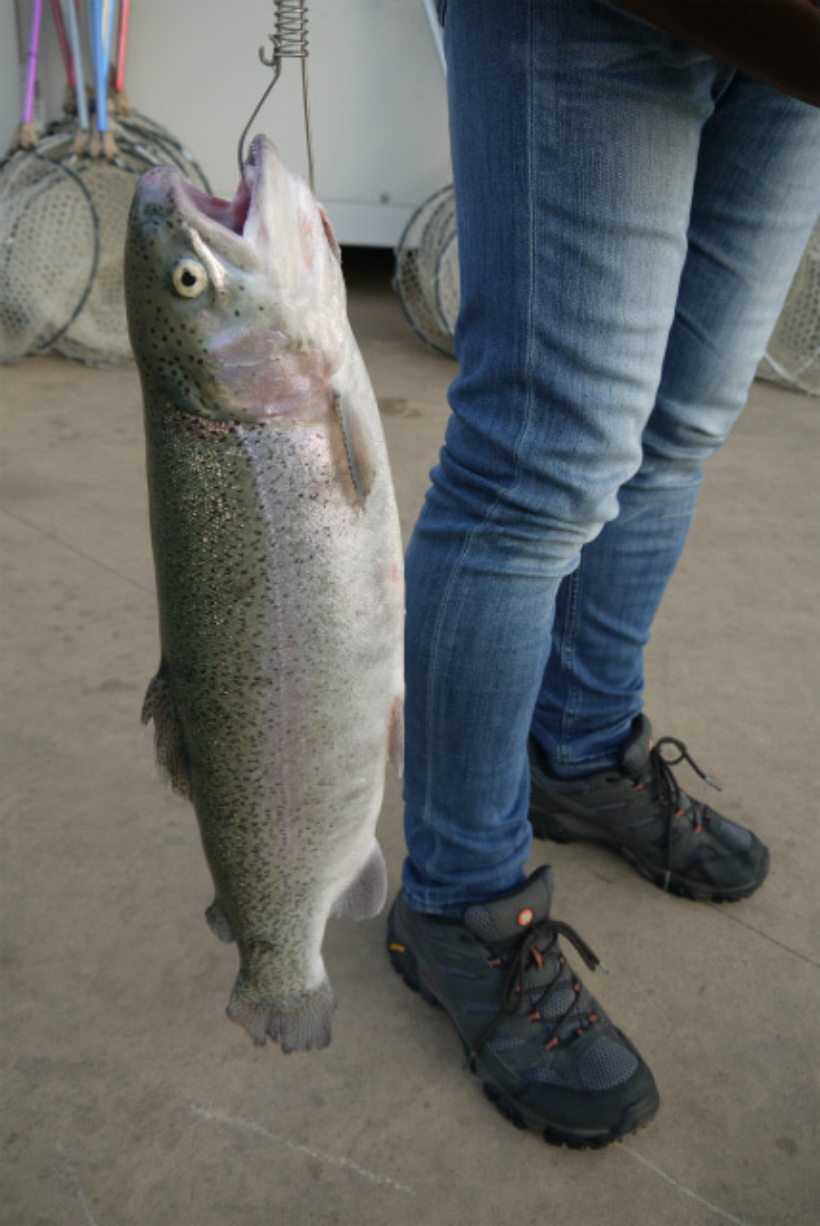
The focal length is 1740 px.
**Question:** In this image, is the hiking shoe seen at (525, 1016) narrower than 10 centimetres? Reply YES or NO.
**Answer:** NO

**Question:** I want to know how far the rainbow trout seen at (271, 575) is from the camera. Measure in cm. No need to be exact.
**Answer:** Around 111 centimetres.

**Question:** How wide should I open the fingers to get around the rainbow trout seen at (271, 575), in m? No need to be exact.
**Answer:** 0.15 metres wide.

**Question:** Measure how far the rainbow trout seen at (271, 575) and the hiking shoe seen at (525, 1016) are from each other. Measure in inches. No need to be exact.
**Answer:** I'd say 18 inches.

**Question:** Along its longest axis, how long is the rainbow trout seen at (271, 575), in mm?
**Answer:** I'd say 575 millimetres.

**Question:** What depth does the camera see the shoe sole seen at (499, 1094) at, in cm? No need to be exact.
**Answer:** 135 centimetres.

